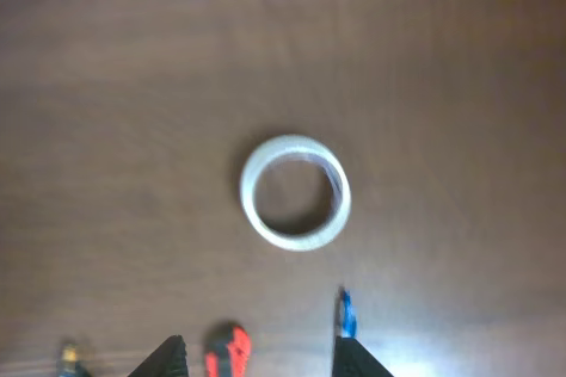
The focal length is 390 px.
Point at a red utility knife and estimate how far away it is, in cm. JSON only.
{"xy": [227, 353], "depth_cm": 33.0}
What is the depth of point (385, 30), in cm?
36.9
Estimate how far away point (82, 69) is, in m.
0.338
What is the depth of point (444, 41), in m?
0.375
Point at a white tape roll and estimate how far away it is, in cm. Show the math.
Location: (285, 148)
Edges: (268, 140), (321, 246)
Span in the image = √((321 − 268)² + (246 − 140)²) = 119 px
True span ≈ 10.2 cm
Depth = focal length × true span / span in the image = 390 × 10.2 / 119 = 33.4 cm
